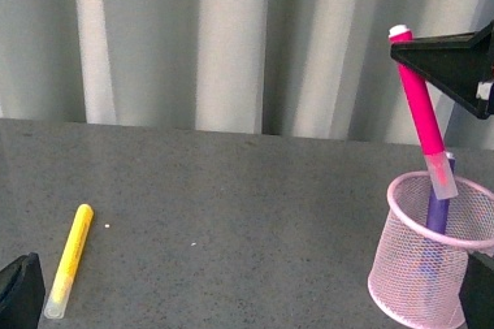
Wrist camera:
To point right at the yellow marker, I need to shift 119 mm left and 226 mm down.
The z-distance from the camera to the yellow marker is 410 mm.
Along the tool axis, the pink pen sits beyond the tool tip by 246 mm.
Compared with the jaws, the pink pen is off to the right.
